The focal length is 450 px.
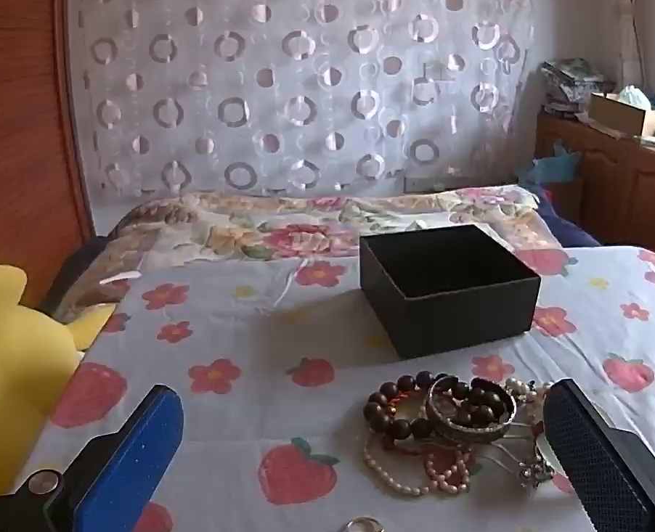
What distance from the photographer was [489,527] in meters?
0.208

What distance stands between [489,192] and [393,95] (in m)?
0.843

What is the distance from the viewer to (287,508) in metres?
0.231

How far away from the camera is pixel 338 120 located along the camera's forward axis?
2.094 m

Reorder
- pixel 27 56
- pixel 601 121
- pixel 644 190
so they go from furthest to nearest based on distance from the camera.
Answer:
1. pixel 601 121
2. pixel 644 190
3. pixel 27 56

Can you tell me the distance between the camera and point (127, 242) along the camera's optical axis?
1170 mm

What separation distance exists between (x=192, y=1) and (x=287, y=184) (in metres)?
1.045

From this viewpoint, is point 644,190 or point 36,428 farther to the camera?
point 644,190

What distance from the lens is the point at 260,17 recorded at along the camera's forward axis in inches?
72.32

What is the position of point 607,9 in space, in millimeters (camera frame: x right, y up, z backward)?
(1448, 1367, -1726)

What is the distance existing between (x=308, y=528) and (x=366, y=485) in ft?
0.148

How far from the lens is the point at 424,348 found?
13.71 inches

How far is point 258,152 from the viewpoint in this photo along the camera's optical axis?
2123 millimetres

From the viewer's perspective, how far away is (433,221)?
136.4 cm

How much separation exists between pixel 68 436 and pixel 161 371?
0.099 meters

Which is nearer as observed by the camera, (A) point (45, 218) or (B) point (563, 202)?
(A) point (45, 218)

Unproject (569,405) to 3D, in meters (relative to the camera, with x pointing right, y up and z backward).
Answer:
(0.054, -0.032, -0.087)

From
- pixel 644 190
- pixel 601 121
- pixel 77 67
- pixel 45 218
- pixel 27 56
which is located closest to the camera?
pixel 27 56

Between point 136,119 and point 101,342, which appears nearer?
point 101,342

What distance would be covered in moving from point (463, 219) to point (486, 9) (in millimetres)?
1295

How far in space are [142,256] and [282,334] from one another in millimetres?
820

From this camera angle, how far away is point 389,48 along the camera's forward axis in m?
1.950

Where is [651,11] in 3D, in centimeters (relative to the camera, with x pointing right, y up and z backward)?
(156.9, 126.7, -150.4)
